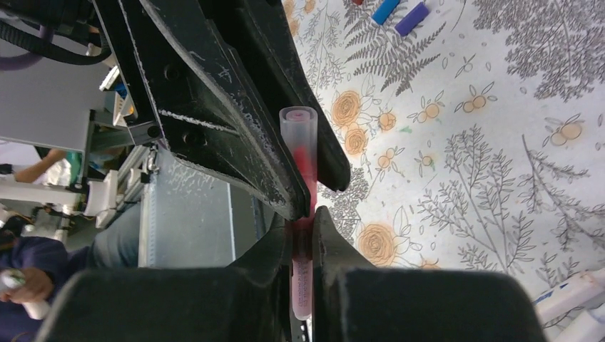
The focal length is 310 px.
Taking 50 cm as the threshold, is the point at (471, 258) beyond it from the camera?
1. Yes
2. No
2

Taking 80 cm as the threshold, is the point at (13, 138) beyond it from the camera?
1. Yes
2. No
1

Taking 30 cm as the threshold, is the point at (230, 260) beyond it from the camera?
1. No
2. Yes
2

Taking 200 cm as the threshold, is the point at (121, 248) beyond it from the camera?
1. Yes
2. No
2

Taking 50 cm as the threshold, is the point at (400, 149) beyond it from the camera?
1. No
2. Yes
1

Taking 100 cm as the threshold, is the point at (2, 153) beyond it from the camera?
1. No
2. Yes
2

